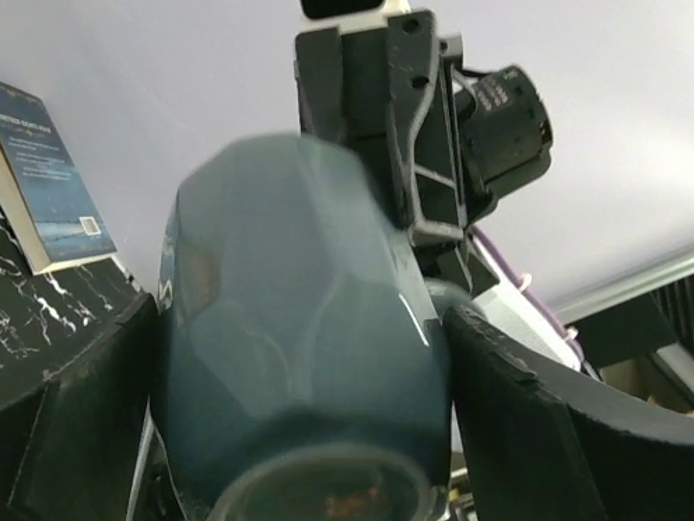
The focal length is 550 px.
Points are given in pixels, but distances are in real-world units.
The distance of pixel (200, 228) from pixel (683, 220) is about 88.7 centimetres.
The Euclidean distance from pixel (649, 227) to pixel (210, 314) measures 86.9 centimetres.
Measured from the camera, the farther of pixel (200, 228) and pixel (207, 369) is pixel (200, 228).
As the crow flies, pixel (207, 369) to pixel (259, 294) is 2.0 centimetres.
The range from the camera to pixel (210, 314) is 11.8 centimetres.
